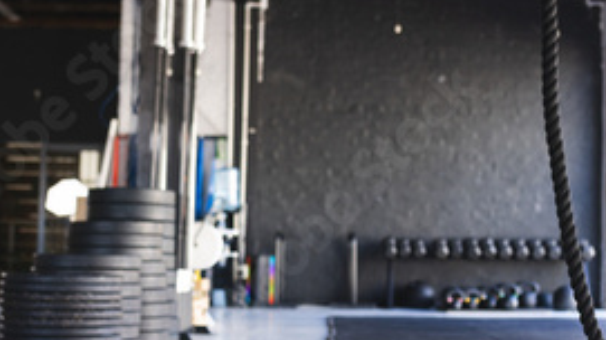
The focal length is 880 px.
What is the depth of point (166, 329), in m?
4.902
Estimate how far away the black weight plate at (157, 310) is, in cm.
489.8
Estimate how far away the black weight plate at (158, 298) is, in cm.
489.8
